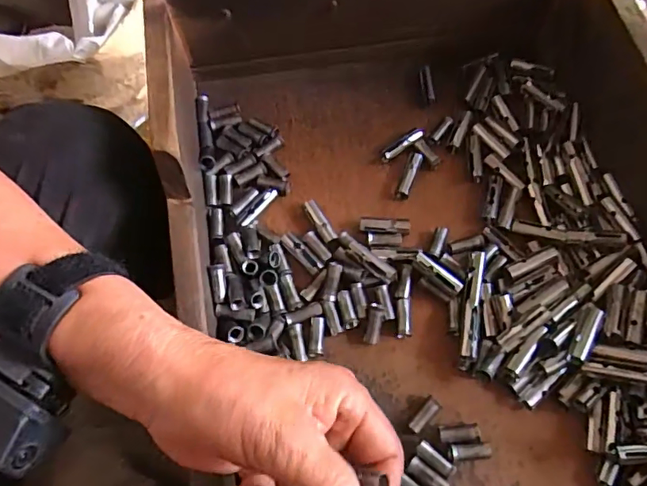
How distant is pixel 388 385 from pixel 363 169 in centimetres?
17.1

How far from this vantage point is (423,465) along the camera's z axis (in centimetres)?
30.1

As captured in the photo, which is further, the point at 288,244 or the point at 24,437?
the point at 288,244

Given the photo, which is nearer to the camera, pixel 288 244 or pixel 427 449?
pixel 427 449

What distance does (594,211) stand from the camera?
1.184 feet

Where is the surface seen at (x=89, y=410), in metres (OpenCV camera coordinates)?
(-0.150, 0.107, 0.327)

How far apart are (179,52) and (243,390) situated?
0.292 metres

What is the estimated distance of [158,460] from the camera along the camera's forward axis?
316 millimetres

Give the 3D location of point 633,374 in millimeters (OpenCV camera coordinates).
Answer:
(186, 79, 299)

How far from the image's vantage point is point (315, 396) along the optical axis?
0.224 m

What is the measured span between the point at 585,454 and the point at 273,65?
14.69 inches

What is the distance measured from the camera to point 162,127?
1.014 ft

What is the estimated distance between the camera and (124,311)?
0.228 m

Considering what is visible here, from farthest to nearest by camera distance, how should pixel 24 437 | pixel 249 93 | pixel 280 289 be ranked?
pixel 249 93 → pixel 280 289 → pixel 24 437

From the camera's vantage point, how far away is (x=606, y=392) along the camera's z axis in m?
0.311

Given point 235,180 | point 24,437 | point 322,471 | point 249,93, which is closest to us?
point 322,471

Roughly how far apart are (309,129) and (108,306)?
257 millimetres

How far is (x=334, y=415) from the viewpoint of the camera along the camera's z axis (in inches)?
8.95

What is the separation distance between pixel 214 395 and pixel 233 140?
246 mm

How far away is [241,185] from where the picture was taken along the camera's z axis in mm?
389

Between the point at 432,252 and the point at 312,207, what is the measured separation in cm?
9.4

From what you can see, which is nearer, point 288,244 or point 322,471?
point 322,471

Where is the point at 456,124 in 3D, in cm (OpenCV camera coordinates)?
(10.8, -9.6, 40.7)
